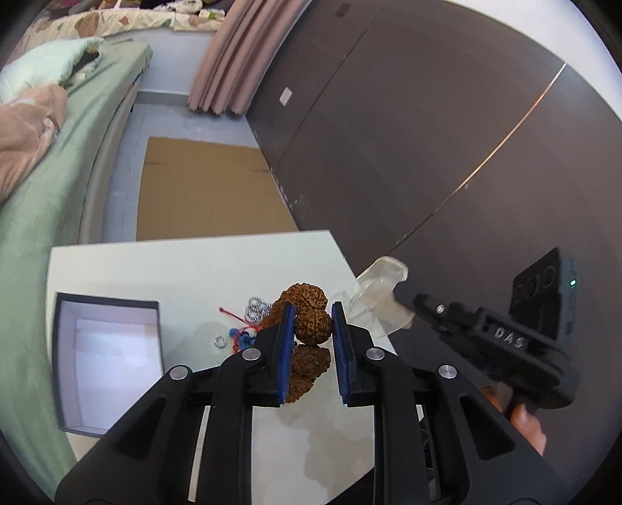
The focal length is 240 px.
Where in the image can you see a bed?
(47,187)

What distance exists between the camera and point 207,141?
1.164 metres

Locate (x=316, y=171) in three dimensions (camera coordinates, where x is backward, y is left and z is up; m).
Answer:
(-0.998, -0.025, 0.334)

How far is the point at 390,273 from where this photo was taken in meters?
0.193

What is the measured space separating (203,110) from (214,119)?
13.1cm

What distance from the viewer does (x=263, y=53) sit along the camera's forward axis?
1093 millimetres

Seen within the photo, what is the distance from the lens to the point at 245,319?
0.868ft

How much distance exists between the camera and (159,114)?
1.108 meters

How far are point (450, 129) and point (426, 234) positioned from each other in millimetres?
325

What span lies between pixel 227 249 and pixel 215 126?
136.3 cm

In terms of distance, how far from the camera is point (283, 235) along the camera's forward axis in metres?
0.377

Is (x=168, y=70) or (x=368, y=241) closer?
(x=368, y=241)

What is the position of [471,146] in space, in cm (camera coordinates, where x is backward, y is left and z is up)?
(-50.4, -44.3, 28.3)

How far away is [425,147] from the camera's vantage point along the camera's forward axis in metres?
0.618

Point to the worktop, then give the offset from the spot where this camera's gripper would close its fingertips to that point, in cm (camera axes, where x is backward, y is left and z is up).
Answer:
(194, 264), offset (-13.9, 14.2, 1.6)

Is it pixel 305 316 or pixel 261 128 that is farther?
pixel 261 128

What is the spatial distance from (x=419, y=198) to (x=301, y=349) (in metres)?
0.651

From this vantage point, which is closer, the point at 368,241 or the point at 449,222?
the point at 449,222

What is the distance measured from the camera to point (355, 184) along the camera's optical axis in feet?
2.757
